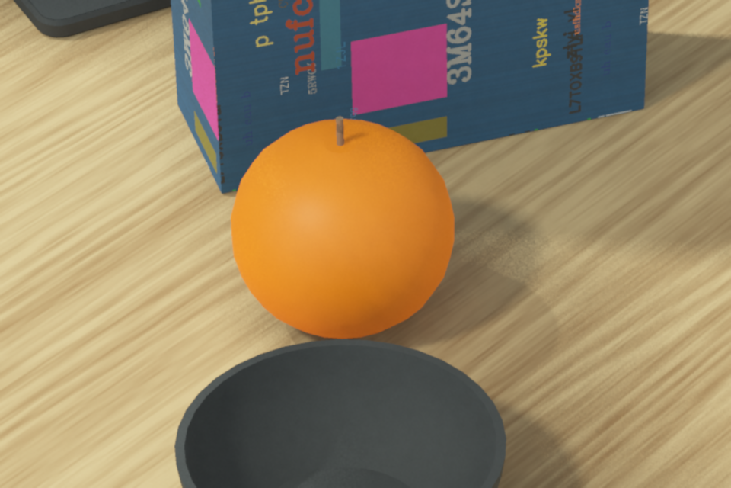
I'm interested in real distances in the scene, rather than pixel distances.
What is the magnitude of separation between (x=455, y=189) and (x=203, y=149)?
94 millimetres

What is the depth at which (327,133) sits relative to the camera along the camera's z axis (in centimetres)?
105.9

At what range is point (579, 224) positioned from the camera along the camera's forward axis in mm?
1132

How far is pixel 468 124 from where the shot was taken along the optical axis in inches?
45.94

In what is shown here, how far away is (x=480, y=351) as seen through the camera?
1.075 meters

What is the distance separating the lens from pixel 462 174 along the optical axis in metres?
1.158

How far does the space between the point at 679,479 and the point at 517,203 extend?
16.0 centimetres

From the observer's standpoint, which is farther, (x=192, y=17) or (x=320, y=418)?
(x=192, y=17)

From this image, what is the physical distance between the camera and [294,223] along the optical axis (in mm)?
1039

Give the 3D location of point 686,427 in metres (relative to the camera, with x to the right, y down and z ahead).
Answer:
(0.105, 0.060, 1.041)

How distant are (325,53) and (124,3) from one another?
0.461ft

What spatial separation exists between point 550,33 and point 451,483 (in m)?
0.219

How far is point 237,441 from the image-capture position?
3.319ft

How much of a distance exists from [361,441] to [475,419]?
0.044 metres

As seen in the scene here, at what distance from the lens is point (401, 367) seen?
1017 millimetres

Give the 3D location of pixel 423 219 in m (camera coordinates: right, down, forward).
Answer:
(0.019, -0.008, 1.048)

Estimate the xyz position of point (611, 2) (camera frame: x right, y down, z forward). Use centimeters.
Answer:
(8.9, -8.8, 115.5)

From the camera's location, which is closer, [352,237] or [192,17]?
[352,237]

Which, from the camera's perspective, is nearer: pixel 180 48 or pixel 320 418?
pixel 320 418

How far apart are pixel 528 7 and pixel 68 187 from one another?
179 millimetres

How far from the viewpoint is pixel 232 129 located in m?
1.135
